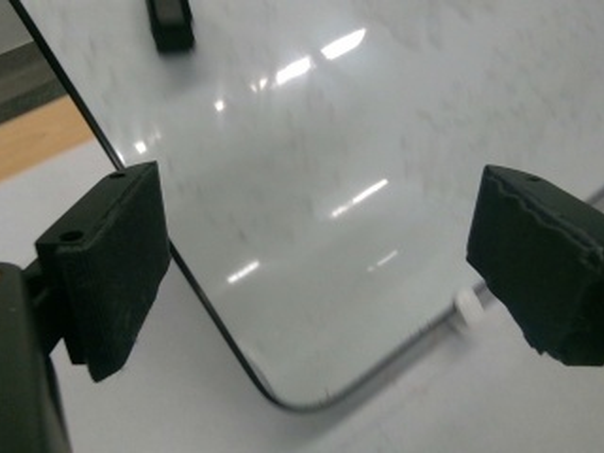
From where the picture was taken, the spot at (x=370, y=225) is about 200 mm away.
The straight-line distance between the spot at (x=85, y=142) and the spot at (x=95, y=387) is 232 mm.
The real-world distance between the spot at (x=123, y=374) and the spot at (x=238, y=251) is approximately 126 mm.
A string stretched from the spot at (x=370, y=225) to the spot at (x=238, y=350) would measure 85 mm.
